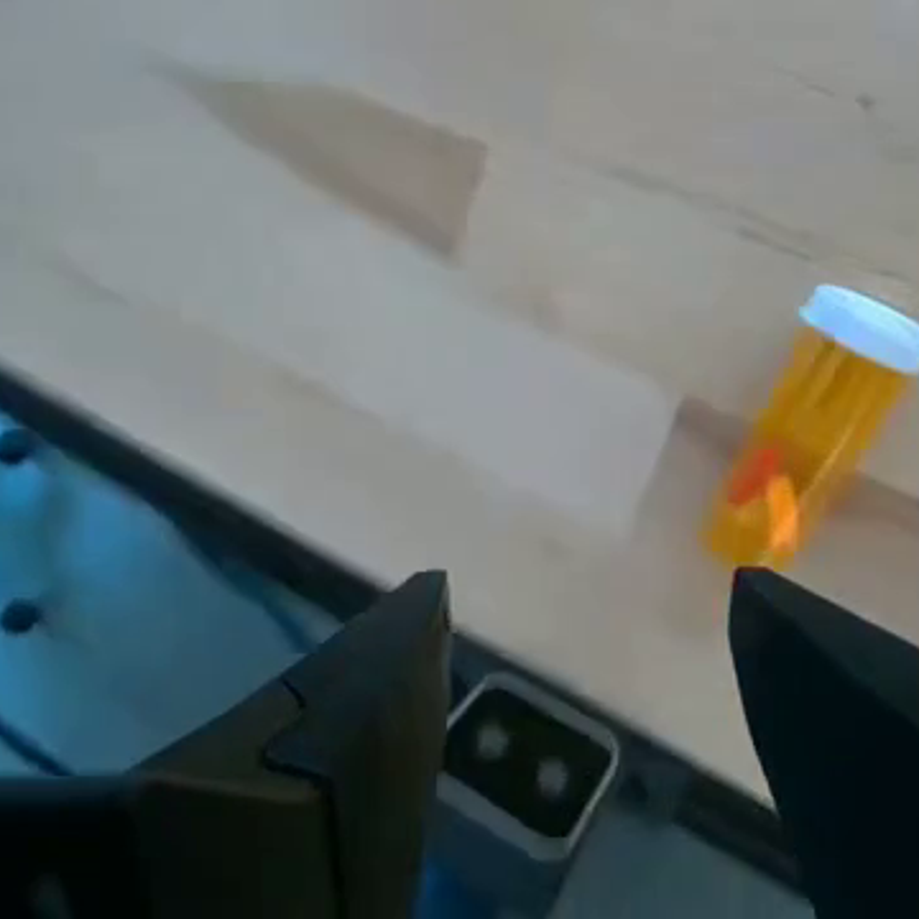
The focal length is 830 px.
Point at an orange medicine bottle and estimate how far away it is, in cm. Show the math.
Position in the image: (861, 348)
Endpoints: (718, 556), (885, 305)
Span in the image = sqrt((885 - 718)^2 + (556 - 305)^2) = 301 px
Real span ≈ 6.8 cm
Distance from the camera = focal length * real span / span in the image = 830 * 6.8 / 301 = 18.8 cm
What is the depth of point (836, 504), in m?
0.19
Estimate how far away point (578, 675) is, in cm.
23.4
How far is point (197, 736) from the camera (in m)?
0.06
